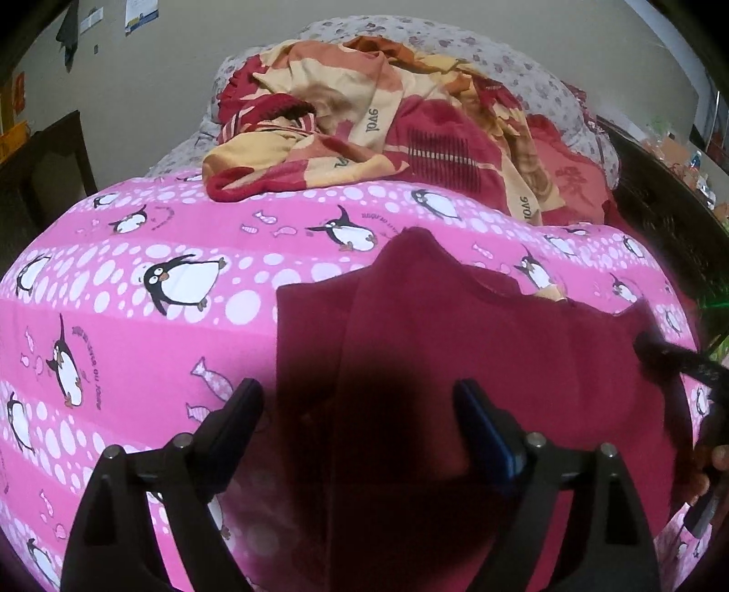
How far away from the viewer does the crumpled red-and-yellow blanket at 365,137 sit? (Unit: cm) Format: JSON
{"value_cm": 40.8}
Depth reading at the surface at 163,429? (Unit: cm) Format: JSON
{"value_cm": 10.7}
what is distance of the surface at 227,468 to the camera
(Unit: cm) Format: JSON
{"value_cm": 7.1}
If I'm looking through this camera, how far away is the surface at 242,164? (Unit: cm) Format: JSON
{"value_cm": 24.4}
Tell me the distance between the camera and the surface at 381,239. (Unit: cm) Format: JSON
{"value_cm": 20.3}
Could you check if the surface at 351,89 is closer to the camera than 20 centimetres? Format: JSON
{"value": false}
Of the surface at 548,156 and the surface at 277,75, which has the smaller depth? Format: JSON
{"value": "surface at 277,75"}
